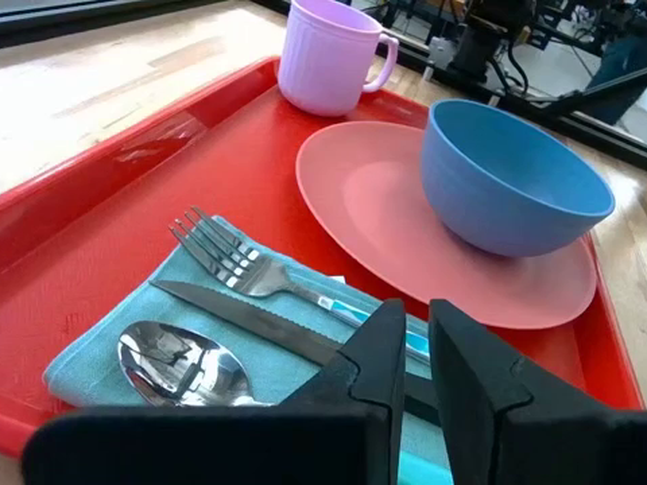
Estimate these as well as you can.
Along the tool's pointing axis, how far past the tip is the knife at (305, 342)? That'd be 8.1 centimeters.
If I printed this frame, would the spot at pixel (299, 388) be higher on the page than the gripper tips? No.
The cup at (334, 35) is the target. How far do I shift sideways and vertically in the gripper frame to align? Move the gripper 5.1 centimeters left and 9.8 centimeters up.
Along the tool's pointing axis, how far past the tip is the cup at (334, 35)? That'd be 31.0 centimeters.
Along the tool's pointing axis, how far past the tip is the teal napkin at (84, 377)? That'd be 4.3 centimeters.
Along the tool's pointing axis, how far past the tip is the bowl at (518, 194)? That'd be 14.8 centimeters.
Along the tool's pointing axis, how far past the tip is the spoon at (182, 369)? That'd be 5.4 centimeters.
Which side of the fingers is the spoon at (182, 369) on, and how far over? Probably 9.2 centimeters left.
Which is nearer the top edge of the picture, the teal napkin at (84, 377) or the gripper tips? The gripper tips are closer to the top edge than the teal napkin at (84, 377).
